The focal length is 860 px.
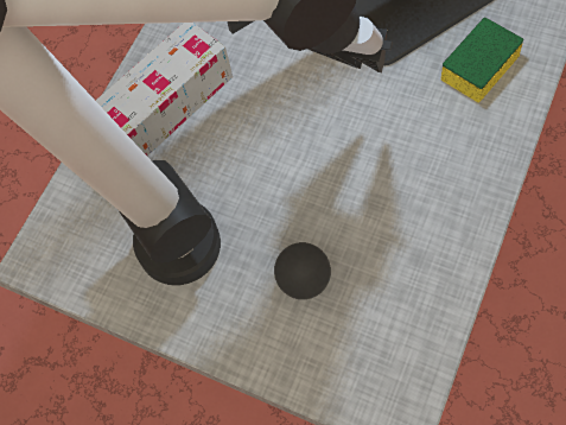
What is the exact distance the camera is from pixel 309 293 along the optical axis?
3.255 feet

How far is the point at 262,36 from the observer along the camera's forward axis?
3.938 ft

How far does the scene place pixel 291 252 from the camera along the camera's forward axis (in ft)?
3.26

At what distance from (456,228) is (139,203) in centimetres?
40.0

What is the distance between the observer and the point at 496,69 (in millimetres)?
1097

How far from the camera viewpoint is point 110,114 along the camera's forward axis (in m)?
1.08

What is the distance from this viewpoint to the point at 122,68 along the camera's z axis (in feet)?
3.94

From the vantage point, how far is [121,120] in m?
1.08

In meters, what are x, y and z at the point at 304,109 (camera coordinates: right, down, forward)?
(0.029, -0.137, 1.144)

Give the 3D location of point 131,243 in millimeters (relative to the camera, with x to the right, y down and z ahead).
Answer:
(-192, 40, 1084)

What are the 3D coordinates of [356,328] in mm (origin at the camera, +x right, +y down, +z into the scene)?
(85, 134, 1014)

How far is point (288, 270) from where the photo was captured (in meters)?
0.98

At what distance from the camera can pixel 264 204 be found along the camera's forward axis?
3.578ft
